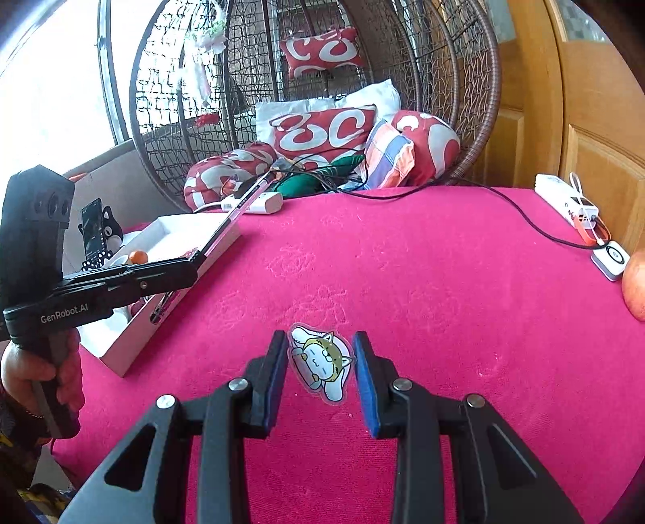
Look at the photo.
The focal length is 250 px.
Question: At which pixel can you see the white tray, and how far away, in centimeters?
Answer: (133, 347), 22.2 centimetres

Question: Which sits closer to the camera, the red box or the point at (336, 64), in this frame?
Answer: I don't see the red box anywhere in the frame.

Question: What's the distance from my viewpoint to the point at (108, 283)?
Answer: The camera is 10.7 centimetres from the point at (108, 283).

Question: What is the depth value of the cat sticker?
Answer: I'd say 10.9 centimetres.

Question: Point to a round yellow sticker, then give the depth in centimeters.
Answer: This image doesn't seem to have a round yellow sticker in it.

